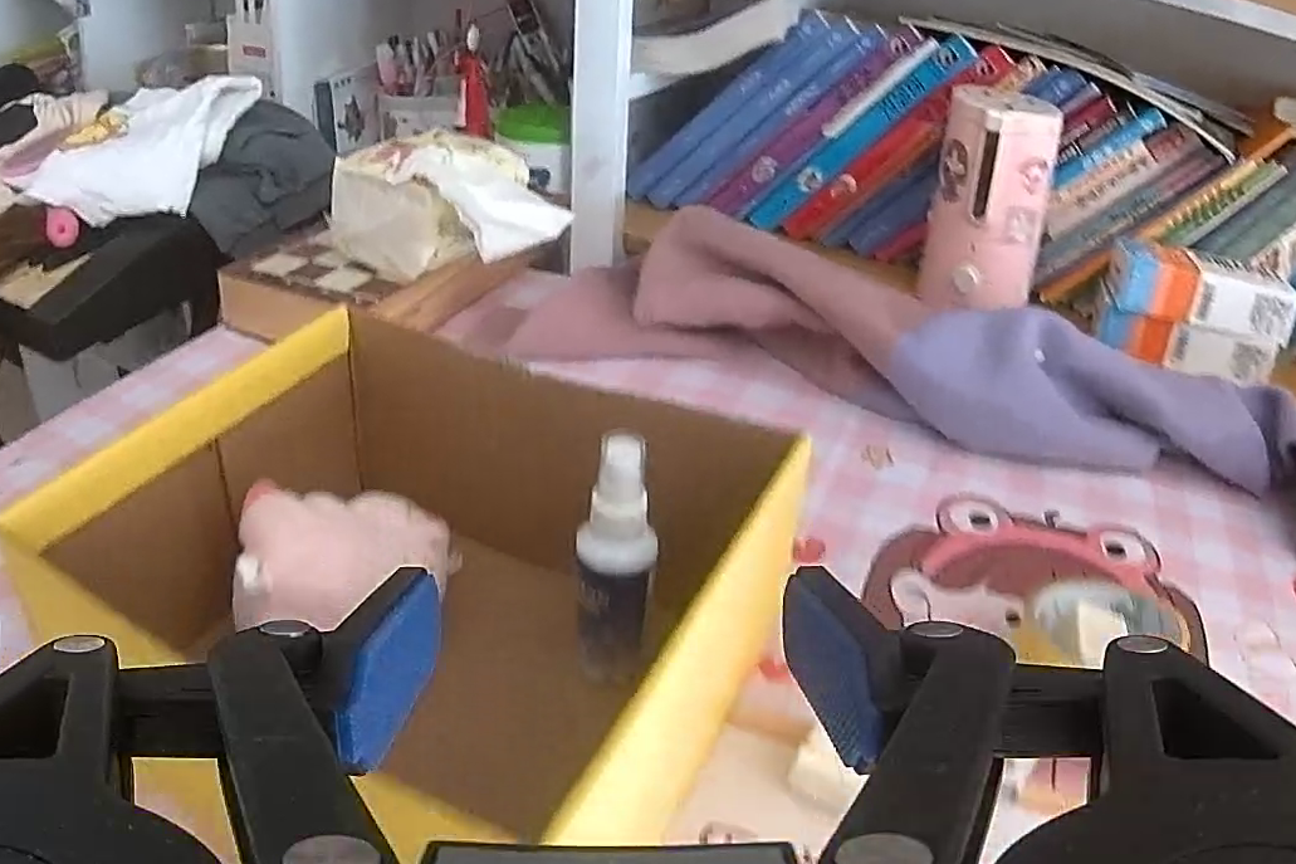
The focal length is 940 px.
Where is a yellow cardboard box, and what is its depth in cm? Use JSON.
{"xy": [123, 550], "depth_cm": 34.1}
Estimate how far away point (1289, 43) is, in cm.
61.6
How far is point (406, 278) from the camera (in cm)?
63.5
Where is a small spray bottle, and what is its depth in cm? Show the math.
Pixel: (620, 545)
Edge pixels: (577, 557), (656, 557)
Apparent size = 656 - 577 = 79 px
True size ≈ 3.1 cm
Distance = focal length * true size / apparent size = 940 * 3.1 / 79 = 36.9 cm
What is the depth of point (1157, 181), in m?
0.61
